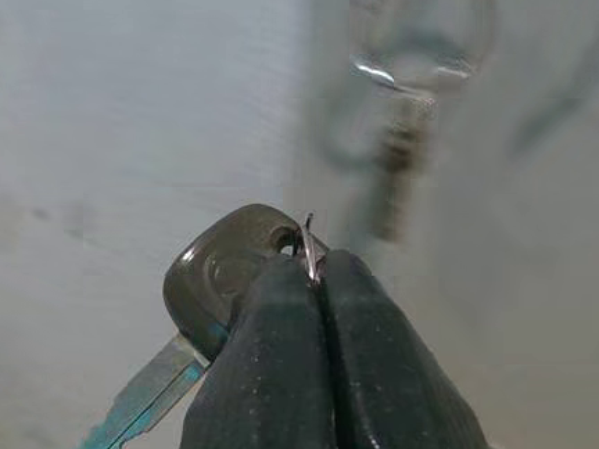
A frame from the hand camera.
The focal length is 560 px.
3D distance between pixel (172,32) and pixel (283,385): 23.3 cm
measured depth of the dark-headed key at (221,268): 11.2 cm
pixel (236,370) observed depth: 6.6 cm
more distant: pixel (283,385) or pixel (571,21): pixel (571,21)
depth reading for pixel (172,32): 26.1 cm
camera depth of pixel (241,96): 24.6 cm
pixel (395,28) observed depth: 20.0 cm
pixel (236,370) → pixel (241,96) length: 19.5 cm
